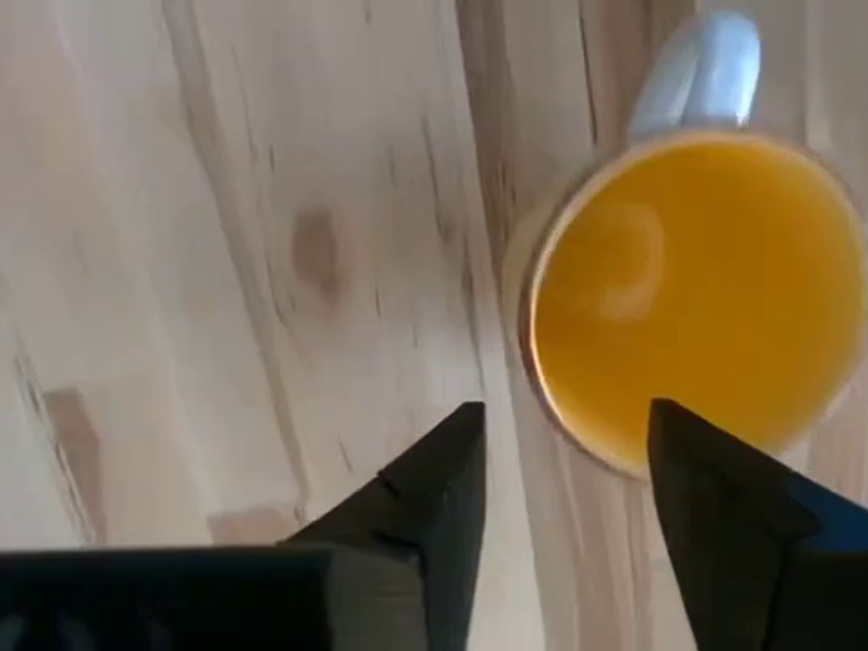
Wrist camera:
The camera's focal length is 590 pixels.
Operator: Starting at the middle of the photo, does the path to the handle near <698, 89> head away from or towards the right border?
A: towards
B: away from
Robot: A
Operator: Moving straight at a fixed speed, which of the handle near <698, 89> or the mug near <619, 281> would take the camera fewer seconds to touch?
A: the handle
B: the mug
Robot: A
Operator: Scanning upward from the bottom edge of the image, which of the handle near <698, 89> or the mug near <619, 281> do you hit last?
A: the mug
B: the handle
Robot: B
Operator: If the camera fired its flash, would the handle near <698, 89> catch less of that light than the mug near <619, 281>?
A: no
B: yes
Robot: A
